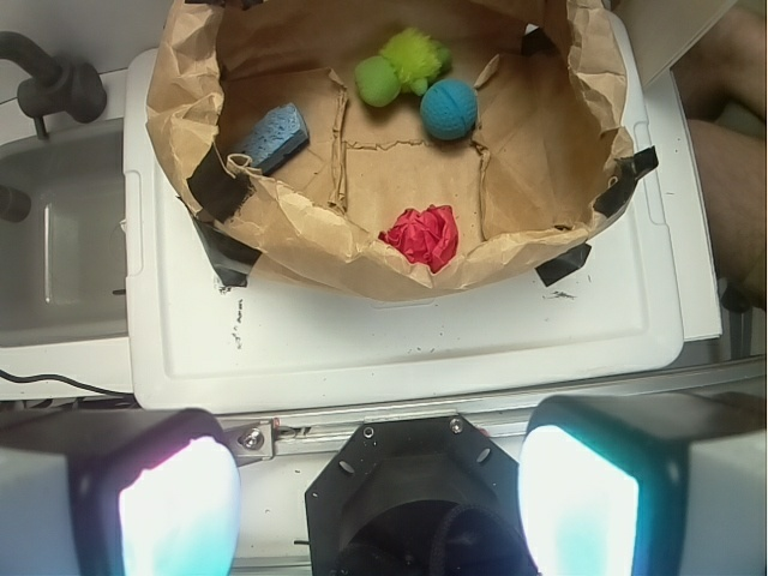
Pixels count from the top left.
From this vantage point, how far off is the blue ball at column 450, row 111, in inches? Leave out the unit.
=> 10
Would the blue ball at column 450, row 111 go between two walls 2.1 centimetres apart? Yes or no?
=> no
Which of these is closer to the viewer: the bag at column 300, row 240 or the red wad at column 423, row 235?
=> bag
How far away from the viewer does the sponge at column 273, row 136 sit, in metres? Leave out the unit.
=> 0.28
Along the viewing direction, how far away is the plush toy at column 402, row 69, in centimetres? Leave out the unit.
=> 27
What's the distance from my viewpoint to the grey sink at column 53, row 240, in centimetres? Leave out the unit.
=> 33
